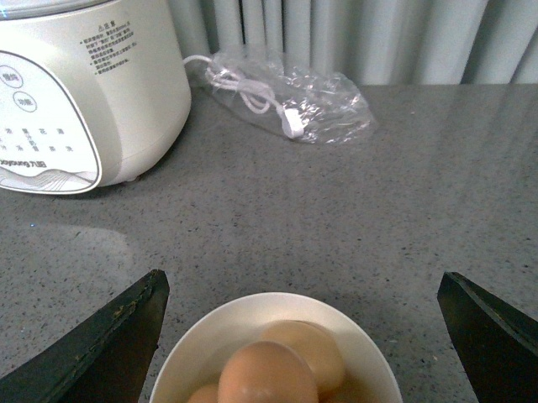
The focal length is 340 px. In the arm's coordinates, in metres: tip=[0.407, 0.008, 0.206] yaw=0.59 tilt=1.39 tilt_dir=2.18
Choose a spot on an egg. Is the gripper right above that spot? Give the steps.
Egg: pixel (264, 373)
Going straight down, the gripper lands at: (300, 361)
Gap right in the picture ≈ -0.014 m
Gap up in the picture ≈ -0.007 m
Picture right, in the arm's axes = (cos(yaw), sin(yaw)) = (cos(0.59), sin(0.59)) = (0.831, 0.556)
Picture up, in the arm's axes = (-sin(yaw), cos(yaw)) = (-0.556, 0.831)
Move = gap right × picture right + gap up × picture up = -0.014 × (0.831, 0.556) + (-0.007) × (-0.556, 0.831) = (-0.008, -0.014) m
Target = tip + move = (0.407, 0.008) + (-0.008, -0.014) = (0.399, -0.006) m
Length of the move = √((-0.008)² + (-0.014)²) = 0.016 m
Lined up (within 0.02 m)? 0.016 < 0.02, so yes
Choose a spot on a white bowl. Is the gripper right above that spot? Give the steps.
White bowl: pixel (195, 363)
Going straight down, the gripper lands at: (300, 361)
Gap right in the picture ≈ -0.057 m
Gap up in the picture ≈ 0.018 m
Picture right, in the arm's axes = (cos(yaw), sin(yaw)) = (cos(0.59), sin(0.59)) = (0.831, 0.556)
Picture up, in the arm's axes = (-sin(yaw), cos(yaw)) = (-0.556, 0.831)
Move = gap right × picture right + gap up × picture up = -0.057 × (0.831, 0.556) + 0.018 × (-0.556, 0.831) = (-0.057, -0.017) m
Target = tip + move = (0.407, 0.008) + (-0.057, -0.017) = (0.350, -0.009) m
Length of the move = √((-0.057)² + (-0.017)²) = 0.059 m
Lined up (within 0.02 m)? 0.059 ≥ 0.02, so no
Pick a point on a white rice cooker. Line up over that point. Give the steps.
White rice cooker: pixel (96, 92)
Going straight down, the gripper lands at: (300, 361)
Gap right in the picture ≈ -0.146 m
Gap up in the picture ≈ 0.189 m
Picture right, in the arm's axes = (cos(yaw), sin(yaw)) = (cos(0.59), sin(0.59)) = (0.831, 0.556)
Picture up, in the arm's axes = (-sin(yaw), cos(yaw)) = (-0.556, 0.831)
Move = gap right × picture right + gap up × picture up = -0.146 × (0.831, 0.556) + 0.189 × (-0.556, 0.831) = (-0.226, 0.076) m
Target = tip + move = (0.407, 0.008) + (-0.226, 0.076) = (0.181, 0.084) m
Length of the move = √((-0.226)² + 0.076²) = 0.238 m
Already lined up (within 0.02 m)? 0.238 ≥ 0.02, so no
